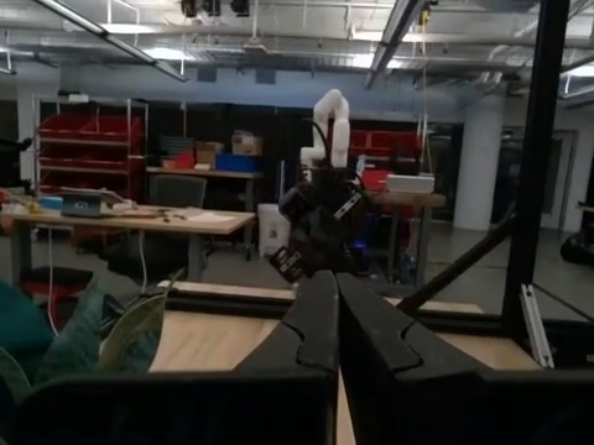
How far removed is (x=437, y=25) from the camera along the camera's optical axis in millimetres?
4003

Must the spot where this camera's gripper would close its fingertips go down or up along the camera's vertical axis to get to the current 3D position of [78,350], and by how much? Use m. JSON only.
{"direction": "down", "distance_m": 0.065}

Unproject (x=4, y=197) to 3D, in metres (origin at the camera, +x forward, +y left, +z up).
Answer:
(2.479, 1.819, 0.158)

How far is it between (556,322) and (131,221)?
2049 mm

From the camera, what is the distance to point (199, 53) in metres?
4.817

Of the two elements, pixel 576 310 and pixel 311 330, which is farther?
pixel 576 310

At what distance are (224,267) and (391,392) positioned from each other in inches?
146.49

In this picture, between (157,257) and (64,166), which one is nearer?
(157,257)

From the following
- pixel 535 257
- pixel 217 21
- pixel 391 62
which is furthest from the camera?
pixel 391 62

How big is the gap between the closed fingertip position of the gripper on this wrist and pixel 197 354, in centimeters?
58.1

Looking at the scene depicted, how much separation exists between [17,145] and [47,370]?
131.69 inches

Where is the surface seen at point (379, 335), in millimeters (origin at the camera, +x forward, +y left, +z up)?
(70, -14, -20)

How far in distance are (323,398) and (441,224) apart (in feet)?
17.974

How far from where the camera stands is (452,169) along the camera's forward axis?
507.1 cm

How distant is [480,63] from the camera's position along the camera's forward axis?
448.7 cm

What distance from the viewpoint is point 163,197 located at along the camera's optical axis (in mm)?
2979

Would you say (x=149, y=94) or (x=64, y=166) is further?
(x=149, y=94)

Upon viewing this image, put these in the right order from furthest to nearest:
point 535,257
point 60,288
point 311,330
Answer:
point 60,288
point 535,257
point 311,330

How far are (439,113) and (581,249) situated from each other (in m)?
4.496

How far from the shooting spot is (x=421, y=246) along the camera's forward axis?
2976mm

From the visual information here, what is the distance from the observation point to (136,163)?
14.912 ft

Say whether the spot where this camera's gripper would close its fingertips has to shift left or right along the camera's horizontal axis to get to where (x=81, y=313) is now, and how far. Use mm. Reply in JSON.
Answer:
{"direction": "left", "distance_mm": 159}

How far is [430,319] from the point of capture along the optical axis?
79.2 cm

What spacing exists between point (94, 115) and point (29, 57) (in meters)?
1.208

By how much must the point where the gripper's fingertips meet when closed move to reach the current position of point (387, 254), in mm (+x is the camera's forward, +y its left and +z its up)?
(3345, -773, -252)

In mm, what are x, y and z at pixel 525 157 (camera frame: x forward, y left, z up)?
(731, -420, 120)

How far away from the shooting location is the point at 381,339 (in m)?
0.069
